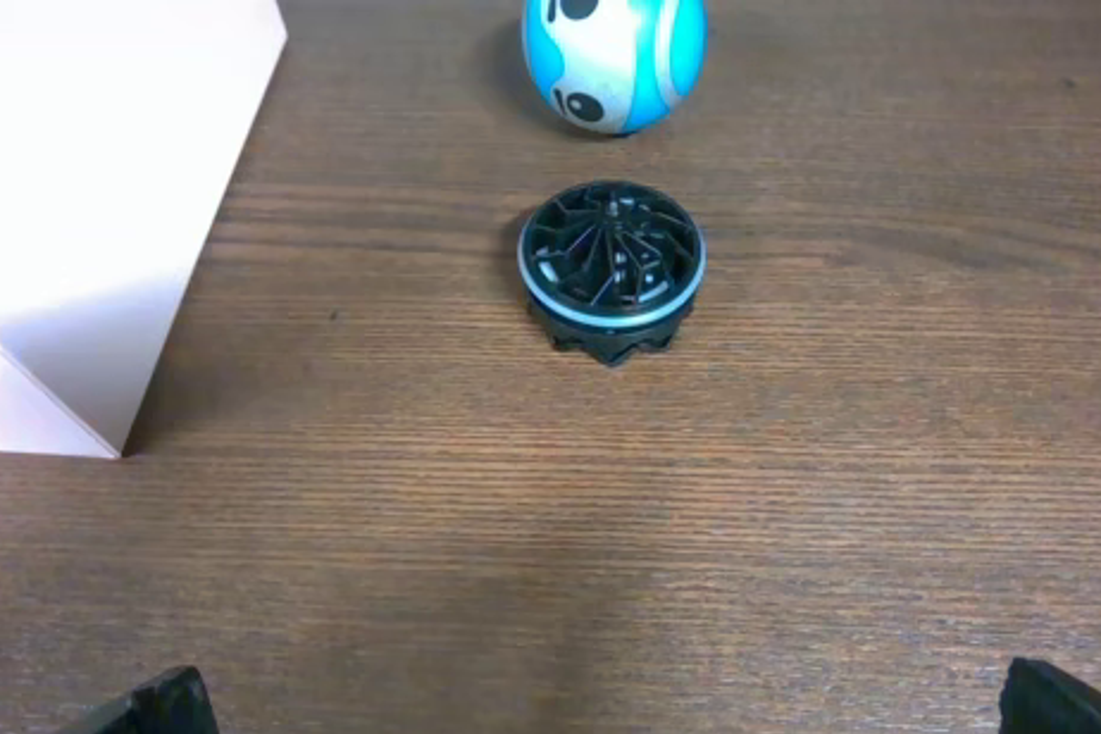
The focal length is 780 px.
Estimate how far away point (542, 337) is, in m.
0.232
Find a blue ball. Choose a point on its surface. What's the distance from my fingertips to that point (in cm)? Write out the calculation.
Where the fingertips would meet: at (584, 710), depth ≈ 9.5 cm
Blue ball: at (611, 48), depth ≈ 23.2 cm
Forward = object depth − fingertip depth = 23.2 − 9.5 = 13.7 cm
Right of the fingertips ≈ 0.8 cm
Down from the fingertips ≈ -14.9 cm
Total distance = √(forward² + right² + down²) = √(13.7² + 0.8² + (-14.9)²) = 20.3 cm
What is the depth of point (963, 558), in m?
0.198
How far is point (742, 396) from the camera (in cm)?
22.2
